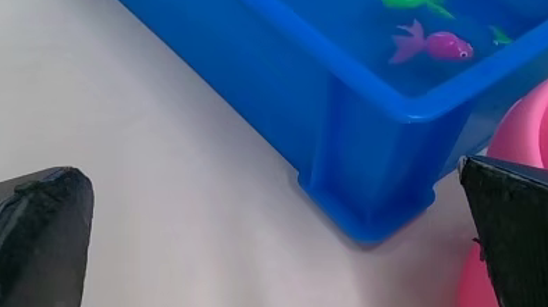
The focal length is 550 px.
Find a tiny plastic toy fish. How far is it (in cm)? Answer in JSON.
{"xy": [497, 35], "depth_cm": 28.8}
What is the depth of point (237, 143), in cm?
25.2
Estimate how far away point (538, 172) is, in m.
0.08
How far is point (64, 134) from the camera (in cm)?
25.8
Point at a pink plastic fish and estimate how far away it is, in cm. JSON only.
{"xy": [445, 46], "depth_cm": 27.4}
